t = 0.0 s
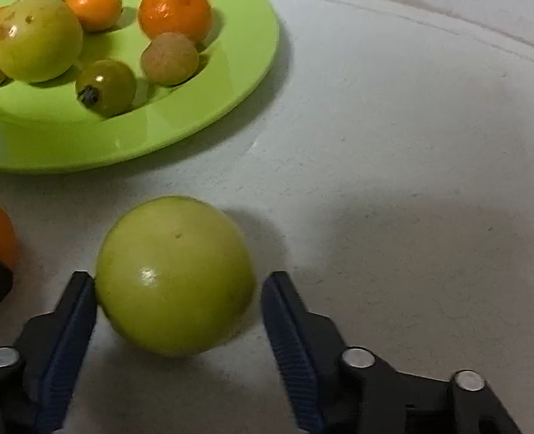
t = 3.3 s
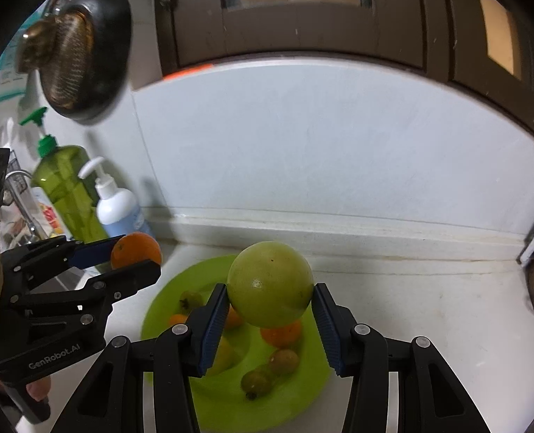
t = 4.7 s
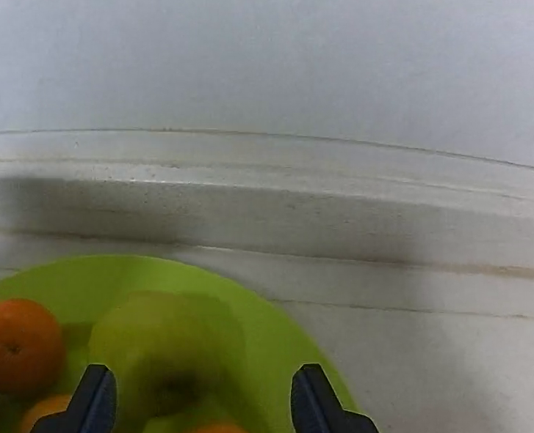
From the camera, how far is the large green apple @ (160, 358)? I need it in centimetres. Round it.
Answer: 15
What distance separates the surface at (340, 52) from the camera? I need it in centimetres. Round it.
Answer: 18
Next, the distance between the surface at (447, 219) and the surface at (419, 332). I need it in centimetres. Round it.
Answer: 6
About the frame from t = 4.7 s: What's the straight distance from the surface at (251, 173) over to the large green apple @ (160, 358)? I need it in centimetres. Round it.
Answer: 10
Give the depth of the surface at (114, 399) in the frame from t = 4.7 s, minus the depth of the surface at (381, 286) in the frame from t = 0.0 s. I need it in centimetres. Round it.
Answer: -4
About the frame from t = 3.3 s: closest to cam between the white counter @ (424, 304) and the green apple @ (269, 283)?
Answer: green apple
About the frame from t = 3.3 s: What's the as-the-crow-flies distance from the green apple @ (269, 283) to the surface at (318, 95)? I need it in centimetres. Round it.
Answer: 18
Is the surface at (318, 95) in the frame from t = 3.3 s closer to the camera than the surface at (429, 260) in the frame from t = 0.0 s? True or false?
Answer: False
